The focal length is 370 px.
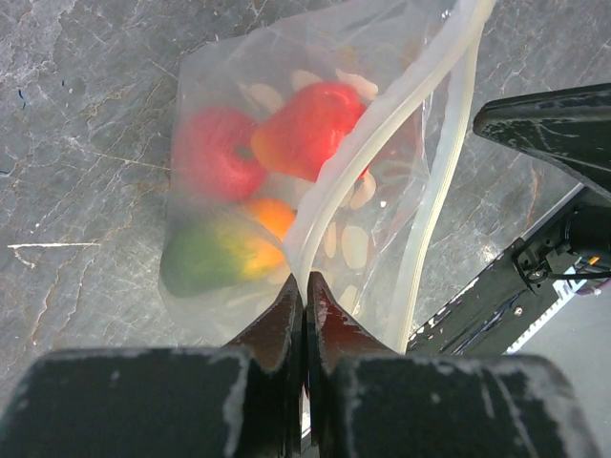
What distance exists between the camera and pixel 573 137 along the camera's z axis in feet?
0.34

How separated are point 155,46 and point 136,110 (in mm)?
56

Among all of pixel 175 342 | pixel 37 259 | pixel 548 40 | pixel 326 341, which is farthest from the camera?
pixel 548 40

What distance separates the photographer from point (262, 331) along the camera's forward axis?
0.09 metres

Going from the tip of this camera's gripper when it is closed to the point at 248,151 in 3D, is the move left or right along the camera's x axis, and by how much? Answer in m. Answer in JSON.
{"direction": "left", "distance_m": 0.055}

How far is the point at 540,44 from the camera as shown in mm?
428

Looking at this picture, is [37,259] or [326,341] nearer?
[326,341]

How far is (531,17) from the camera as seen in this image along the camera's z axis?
1.374ft

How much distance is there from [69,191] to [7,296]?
101 mm

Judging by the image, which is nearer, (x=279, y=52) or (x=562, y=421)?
(x=562, y=421)

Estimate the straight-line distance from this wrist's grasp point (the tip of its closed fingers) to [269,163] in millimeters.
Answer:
212

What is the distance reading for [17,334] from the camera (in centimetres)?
31.4

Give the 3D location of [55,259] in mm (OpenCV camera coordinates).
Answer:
(-218, 26, 314)

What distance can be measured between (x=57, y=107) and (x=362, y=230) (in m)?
0.29

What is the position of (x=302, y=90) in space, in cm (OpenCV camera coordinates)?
(-0.9, -13.0, 34.9)

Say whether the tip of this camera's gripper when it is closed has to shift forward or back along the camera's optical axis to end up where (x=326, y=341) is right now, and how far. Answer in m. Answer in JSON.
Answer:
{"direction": "back", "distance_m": 0.068}

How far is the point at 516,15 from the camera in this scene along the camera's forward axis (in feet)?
1.35

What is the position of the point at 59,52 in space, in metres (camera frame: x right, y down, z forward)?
(-0.201, -0.141, 0.293)

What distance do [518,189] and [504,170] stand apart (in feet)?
0.11

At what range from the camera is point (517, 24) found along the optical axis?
41.5cm

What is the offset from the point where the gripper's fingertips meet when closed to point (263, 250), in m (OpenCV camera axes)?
(-0.042, 0.002, 0.200)

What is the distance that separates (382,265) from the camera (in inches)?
15.84

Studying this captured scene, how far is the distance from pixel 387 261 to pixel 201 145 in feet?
0.73

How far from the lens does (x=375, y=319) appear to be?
40.3cm

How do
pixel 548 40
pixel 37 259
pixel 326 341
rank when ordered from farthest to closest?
pixel 548 40
pixel 37 259
pixel 326 341

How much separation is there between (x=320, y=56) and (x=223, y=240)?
19.6 centimetres

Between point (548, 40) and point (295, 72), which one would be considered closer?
point (295, 72)
